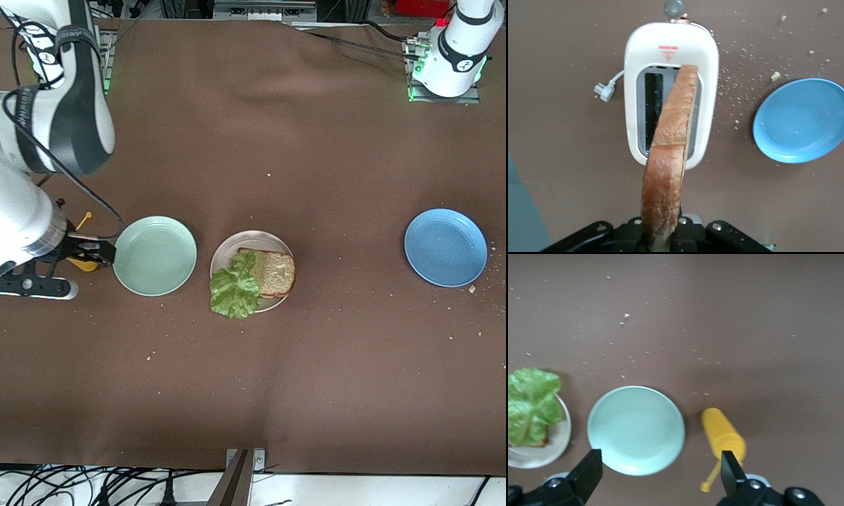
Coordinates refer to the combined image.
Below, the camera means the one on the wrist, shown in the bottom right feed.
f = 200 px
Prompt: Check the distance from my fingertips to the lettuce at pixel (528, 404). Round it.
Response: 35 cm

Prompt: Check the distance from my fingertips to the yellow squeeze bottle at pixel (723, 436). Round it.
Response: 17 cm

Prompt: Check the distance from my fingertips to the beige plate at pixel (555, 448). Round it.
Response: 37 cm

